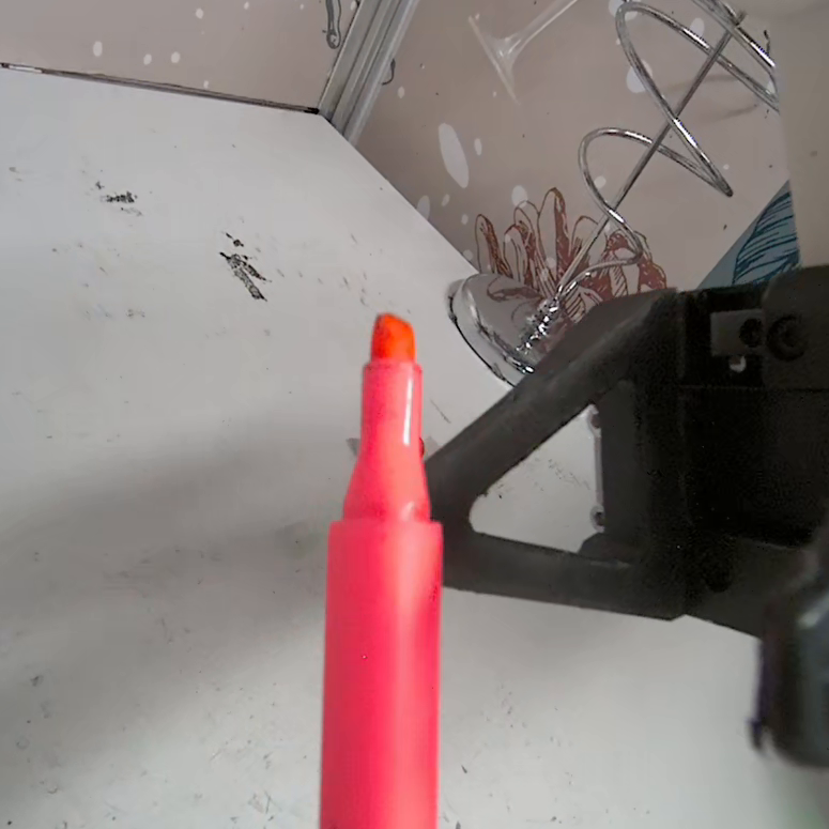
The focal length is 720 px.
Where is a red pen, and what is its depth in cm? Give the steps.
Location: (380, 740)
Edge pixels: (323, 728), (438, 731)
Apparent size = √((438 - 323)² + (731 - 728)²) = 115 px
True size ≈ 1.4 cm
Depth = focal length × true size / apparent size = 720 × 1.4 / 115 = 8.8 cm
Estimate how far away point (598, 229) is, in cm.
65.4
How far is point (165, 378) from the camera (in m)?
0.384
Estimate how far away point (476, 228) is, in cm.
76.1
